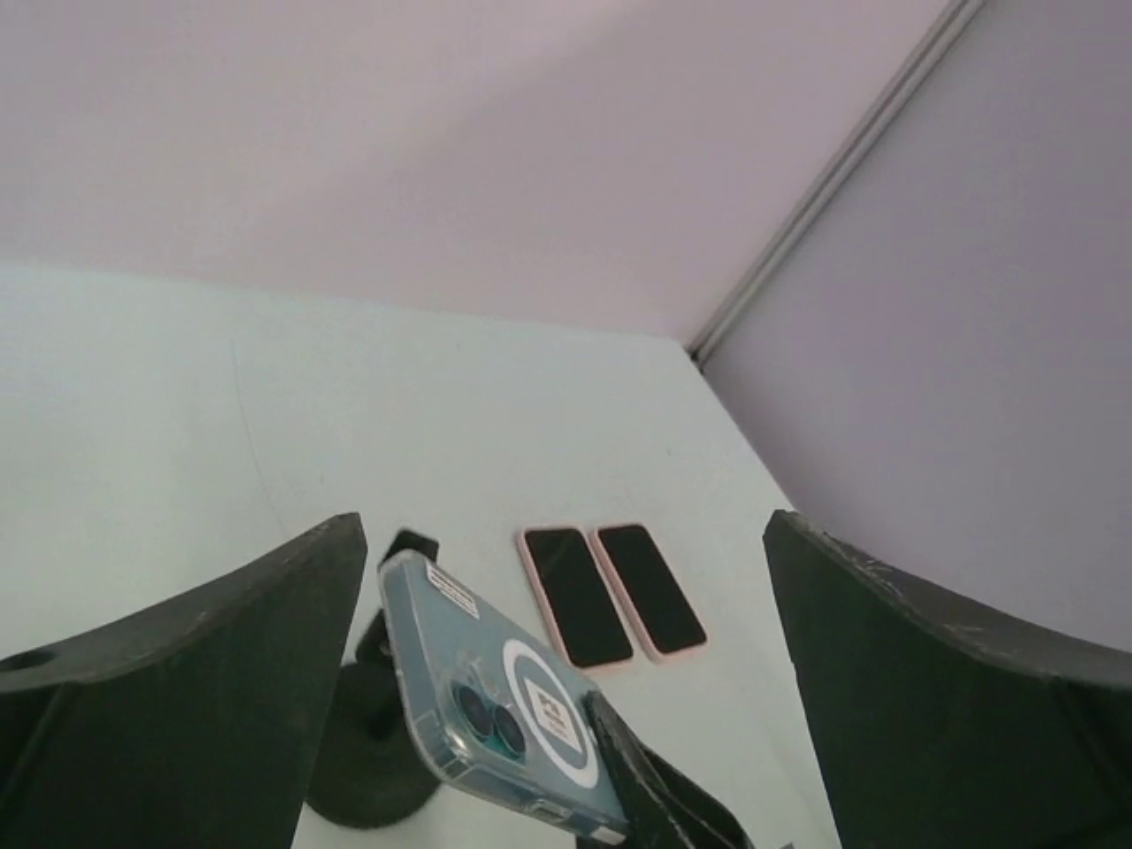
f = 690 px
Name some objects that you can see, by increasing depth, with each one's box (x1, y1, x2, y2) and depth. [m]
- black phone stand: [306, 529, 440, 830]; 0.451 m
- red smartphone: [516, 527, 633, 669]; 0.630 m
- red smartphone: [593, 524, 708, 662]; 0.699 m

